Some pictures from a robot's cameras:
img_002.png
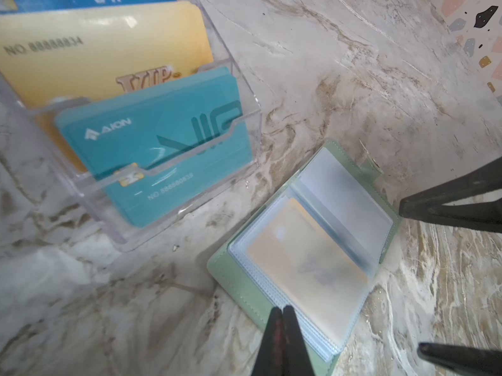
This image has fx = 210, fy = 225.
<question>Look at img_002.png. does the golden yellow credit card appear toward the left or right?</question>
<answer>Left</answer>
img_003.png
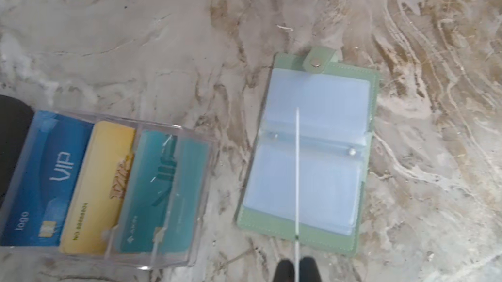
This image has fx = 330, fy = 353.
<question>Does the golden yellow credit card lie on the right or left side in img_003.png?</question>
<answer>Left</answer>
